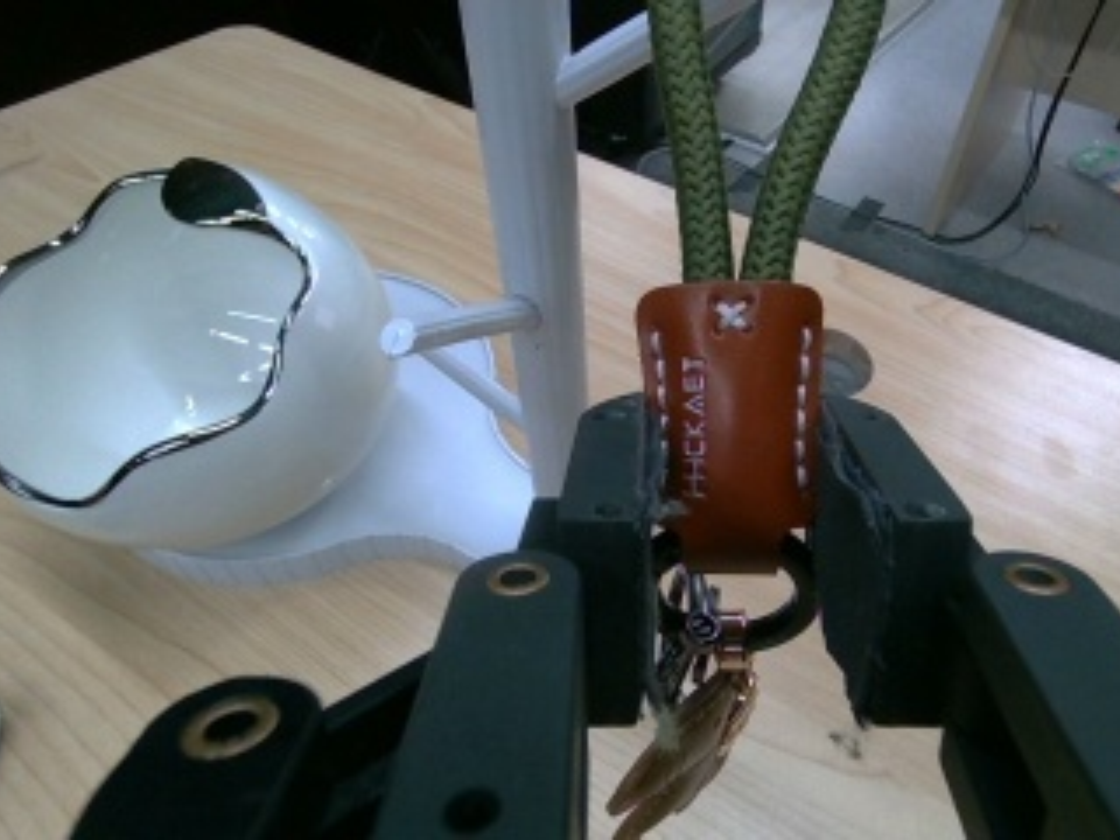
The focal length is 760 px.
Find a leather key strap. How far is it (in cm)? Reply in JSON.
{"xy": [729, 334], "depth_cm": 9.2}
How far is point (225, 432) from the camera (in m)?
0.217
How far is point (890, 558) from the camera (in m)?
0.075
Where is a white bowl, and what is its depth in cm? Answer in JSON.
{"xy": [180, 372], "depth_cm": 30.5}
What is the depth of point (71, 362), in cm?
28.1
